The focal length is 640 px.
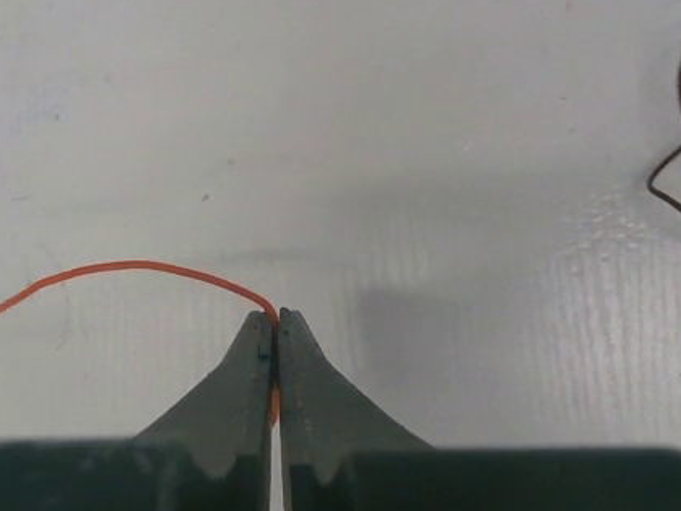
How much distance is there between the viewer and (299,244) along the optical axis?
224mm

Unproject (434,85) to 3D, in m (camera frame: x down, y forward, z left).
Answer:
(-0.057, 0.217, -0.031)

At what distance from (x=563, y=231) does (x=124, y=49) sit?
0.177m

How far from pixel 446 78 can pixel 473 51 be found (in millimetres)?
13

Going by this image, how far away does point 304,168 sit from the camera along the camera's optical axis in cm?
22.6

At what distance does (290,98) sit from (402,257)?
70mm

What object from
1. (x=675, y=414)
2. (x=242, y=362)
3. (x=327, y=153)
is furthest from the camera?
(x=327, y=153)

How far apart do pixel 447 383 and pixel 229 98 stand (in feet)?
0.419

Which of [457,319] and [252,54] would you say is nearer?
[457,319]

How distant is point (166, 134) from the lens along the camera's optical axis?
0.239 meters

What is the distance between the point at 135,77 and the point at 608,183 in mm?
175

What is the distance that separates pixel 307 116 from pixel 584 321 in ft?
0.373

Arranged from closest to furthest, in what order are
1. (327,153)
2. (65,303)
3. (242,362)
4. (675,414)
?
1. (242,362)
2. (675,414)
3. (327,153)
4. (65,303)

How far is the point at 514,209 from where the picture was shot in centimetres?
20.9

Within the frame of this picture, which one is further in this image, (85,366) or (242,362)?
(85,366)

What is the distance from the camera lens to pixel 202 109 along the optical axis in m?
0.236

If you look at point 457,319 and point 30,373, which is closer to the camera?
point 457,319

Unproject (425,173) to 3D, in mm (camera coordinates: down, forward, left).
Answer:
(-28, 216, -28)

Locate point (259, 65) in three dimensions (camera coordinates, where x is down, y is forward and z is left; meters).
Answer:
(-0.070, 0.232, 0.030)

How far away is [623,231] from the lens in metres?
0.202

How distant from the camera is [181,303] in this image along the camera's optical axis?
0.233 meters

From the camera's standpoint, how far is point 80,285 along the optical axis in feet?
0.800

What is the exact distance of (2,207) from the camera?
0.254m
